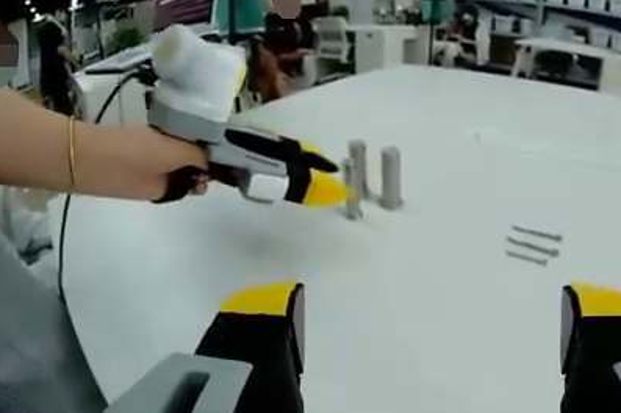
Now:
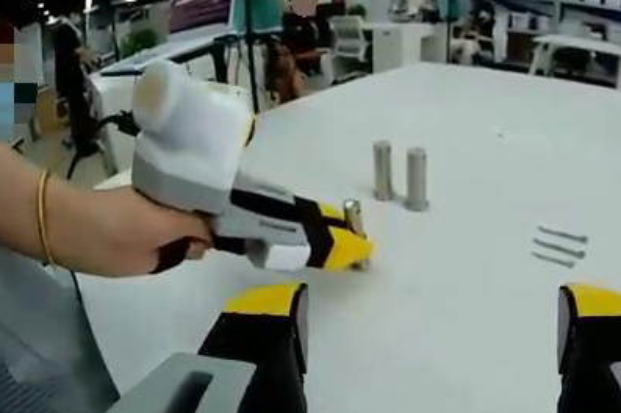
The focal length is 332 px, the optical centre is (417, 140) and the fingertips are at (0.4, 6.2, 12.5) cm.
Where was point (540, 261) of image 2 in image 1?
[514, 259]
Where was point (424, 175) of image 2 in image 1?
[398, 175]
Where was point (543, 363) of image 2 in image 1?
[537, 363]
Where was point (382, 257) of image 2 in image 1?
[357, 254]
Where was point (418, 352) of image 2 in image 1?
[394, 348]
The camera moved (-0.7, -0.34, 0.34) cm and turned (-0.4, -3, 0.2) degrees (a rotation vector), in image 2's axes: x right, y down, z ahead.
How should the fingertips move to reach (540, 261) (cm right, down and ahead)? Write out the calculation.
In image 1: (514, 259)
Lens distortion: too large to triangulate
Depth ≈ 26.8 cm
Right of the camera ≈ 11.0 cm
Down from the camera ≈ 10.8 cm
From the fingertips = (right, down, depth) - fingertips = (11.0, 10.8, 26.8) - (0.4, 6.2, 12.5) = (10.6, 4.6, 14.3) cm
Between the fingers? no
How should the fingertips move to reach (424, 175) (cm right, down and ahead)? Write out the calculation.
In image 1: (398, 175)
Lens distortion: small
Without the rotation = (398, 175) rotated by (0.4, 3, -0.2) degrees = (416, 173)
Parallax in x = 416 - 424 = -8 px, too small to triangulate
Depth ≈ 33.8 cm
Right of the camera = (x - centre x) * depth / focal length = (424 - 417) * 33.8 / 332 = 0.7 cm
Down from the camera = (y - centre y) * depth / focal length = (175 - 140) * 33.8 / 332 = 3.6 cm
From the fingertips = (right, down, depth) - fingertips = (0.7, 3.6, 33.8) - (0.4, 6.2, 12.5) = (0.3, -2.6, 21.3) cm
Between the fingers? no
